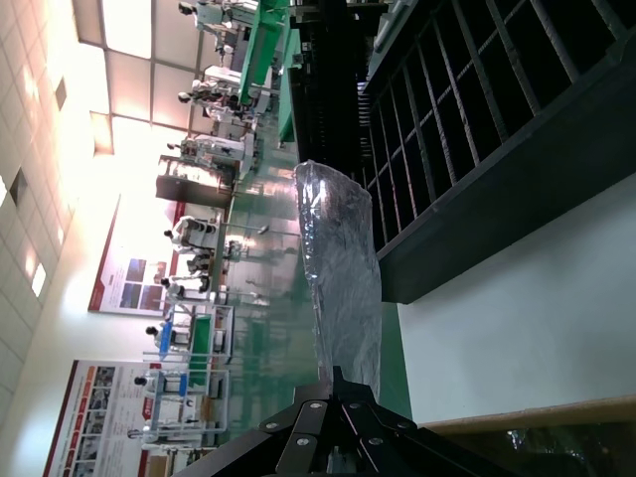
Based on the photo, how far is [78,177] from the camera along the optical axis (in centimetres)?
790.9

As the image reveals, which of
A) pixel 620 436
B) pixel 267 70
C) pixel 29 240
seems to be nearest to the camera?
pixel 620 436

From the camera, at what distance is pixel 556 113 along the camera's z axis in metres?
0.298

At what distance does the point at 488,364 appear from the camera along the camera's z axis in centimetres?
51.6

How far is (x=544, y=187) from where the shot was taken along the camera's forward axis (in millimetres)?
392

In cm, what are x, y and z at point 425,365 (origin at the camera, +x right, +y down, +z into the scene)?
(18.1, 21.0, 63.7)

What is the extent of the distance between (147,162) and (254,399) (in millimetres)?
6259

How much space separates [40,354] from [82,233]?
2404 mm

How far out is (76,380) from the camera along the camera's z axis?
6.851m

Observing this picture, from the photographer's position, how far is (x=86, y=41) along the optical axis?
22.216ft

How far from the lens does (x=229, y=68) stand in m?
6.606

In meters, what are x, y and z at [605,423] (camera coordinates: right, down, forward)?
(0.250, 0.161, 0.333)

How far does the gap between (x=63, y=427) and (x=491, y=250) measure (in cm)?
814.6

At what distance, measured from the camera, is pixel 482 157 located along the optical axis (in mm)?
398

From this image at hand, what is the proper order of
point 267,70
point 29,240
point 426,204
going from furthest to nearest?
point 29,240, point 267,70, point 426,204

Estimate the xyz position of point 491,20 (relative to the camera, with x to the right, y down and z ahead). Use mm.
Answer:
(202, -249, 443)

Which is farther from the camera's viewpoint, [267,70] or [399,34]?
[267,70]

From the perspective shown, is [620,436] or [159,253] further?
[159,253]

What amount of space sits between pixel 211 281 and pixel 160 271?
3620 millimetres

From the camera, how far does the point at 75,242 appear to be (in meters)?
7.753

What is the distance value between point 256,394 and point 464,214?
197.53 inches

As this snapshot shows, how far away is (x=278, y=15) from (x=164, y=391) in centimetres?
582.4
